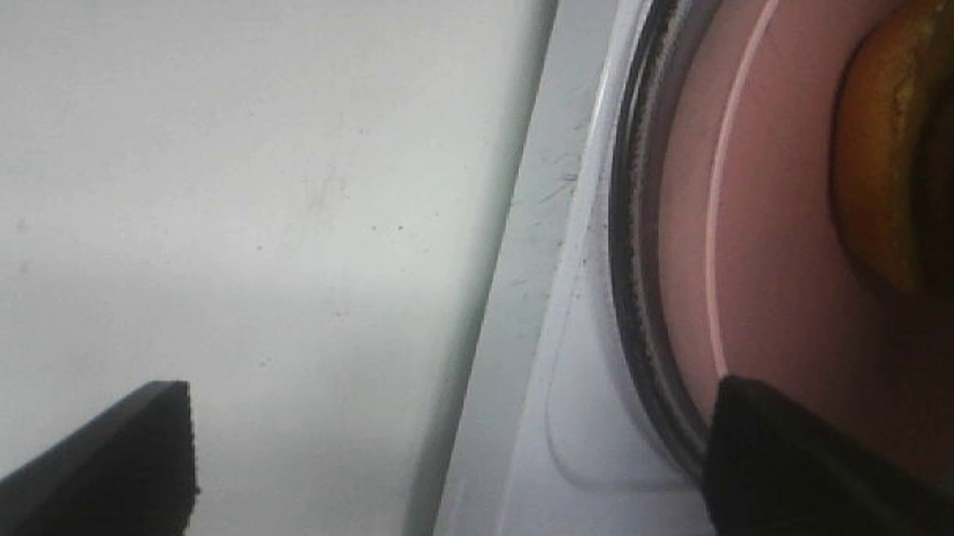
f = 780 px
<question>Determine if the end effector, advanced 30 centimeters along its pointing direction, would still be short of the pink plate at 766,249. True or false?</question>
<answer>False</answer>
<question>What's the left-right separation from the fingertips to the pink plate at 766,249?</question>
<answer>4.1 inches to the right</answer>
